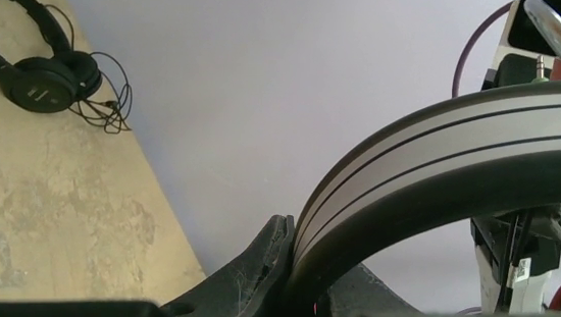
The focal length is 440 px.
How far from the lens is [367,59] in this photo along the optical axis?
2.366 feet

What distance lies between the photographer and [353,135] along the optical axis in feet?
2.475

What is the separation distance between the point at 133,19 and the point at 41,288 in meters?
0.455

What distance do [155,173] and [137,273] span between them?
218 millimetres

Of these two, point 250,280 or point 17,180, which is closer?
point 250,280

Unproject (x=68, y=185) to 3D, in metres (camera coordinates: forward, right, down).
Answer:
(0.573, -0.260, 0.032)

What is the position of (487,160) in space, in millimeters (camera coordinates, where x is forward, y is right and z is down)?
(67, 33, 0)

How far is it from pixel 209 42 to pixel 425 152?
710 millimetres

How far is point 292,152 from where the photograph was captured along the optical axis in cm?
77.4

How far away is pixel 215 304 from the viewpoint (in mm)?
75

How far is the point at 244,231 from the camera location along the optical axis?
32.28 inches

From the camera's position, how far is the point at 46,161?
0.553 m

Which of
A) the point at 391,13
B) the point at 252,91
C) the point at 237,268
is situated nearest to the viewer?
the point at 237,268

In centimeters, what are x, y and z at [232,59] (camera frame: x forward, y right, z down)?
(74.7, -7.9, -16.7)

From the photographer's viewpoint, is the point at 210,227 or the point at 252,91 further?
the point at 210,227

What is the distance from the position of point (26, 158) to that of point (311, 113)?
1.369 feet

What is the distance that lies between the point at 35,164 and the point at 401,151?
21.48 inches

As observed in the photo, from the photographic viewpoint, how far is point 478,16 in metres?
0.682

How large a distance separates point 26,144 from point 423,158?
1.824ft

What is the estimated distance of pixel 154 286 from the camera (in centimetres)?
66.0

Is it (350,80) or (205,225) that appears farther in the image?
(205,225)

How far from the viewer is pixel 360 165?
8.7 centimetres

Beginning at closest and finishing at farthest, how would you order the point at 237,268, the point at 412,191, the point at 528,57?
the point at 412,191, the point at 237,268, the point at 528,57
